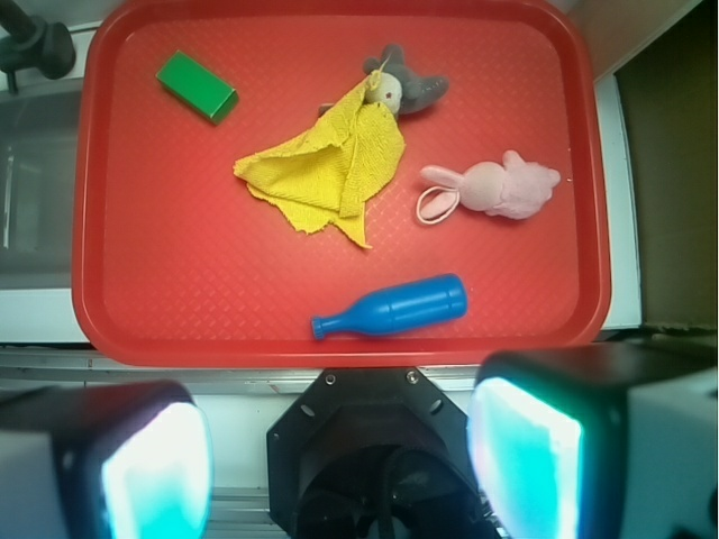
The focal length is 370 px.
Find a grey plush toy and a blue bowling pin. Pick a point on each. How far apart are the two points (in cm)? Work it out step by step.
Grey plush toy: pixel (410, 81), depth: about 25.4 cm
Blue bowling pin: pixel (393, 307), depth: about 25.5 cm
Offset in the image plane: about 15.8 cm
Depth offset = 25.5 - 25.4 = 0.1 cm
Total distance = sqrt(offset in the image plane^2 + depth offset^2) = sqrt(15.8^2 + 0.1^2) = 15.8 cm
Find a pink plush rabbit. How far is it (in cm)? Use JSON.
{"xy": [494, 186], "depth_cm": 25.9}
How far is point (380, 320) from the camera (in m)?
0.26
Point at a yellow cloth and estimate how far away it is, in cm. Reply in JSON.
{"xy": [326, 168], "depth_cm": 26.6}
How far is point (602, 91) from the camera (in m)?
0.30
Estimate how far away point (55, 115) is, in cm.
29.1
